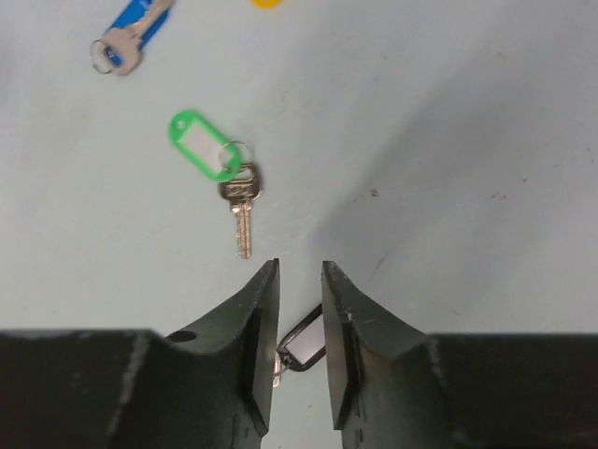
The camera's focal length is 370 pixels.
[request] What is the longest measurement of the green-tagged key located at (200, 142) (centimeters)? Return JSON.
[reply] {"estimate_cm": 4.9}
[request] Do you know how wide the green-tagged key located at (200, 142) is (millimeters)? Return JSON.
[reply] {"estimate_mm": 23}
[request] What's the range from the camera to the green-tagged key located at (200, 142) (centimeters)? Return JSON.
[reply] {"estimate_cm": 20.3}
